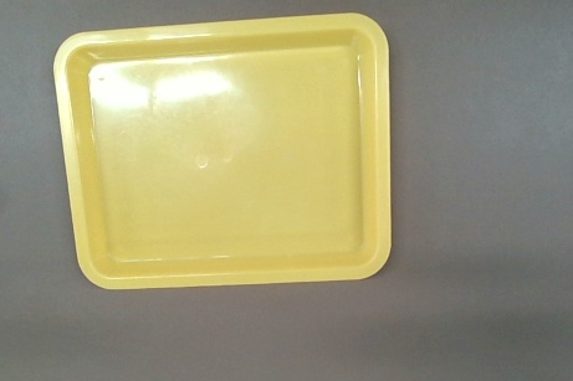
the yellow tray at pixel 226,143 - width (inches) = 13.1
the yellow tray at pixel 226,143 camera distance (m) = 0.516
